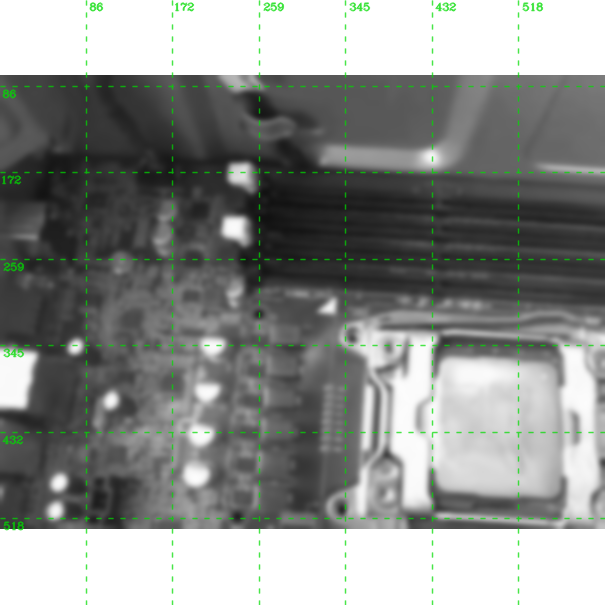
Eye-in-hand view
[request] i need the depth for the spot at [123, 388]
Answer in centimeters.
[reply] 20.3 cm
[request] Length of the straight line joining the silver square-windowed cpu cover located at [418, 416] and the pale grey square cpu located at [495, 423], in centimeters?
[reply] 2.4 cm
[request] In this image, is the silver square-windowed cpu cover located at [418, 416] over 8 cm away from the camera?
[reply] Yes
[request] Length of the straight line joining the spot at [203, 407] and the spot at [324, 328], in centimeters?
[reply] 4.7 cm
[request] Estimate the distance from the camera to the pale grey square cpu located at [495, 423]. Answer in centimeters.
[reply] 18.4 cm
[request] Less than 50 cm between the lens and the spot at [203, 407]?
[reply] Yes
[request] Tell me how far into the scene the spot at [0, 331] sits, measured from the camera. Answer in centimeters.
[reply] 19.9 cm
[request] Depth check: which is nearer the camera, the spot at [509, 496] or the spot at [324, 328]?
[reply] The spot at [509, 496]
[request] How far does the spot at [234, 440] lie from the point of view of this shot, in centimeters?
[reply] 19.5 cm
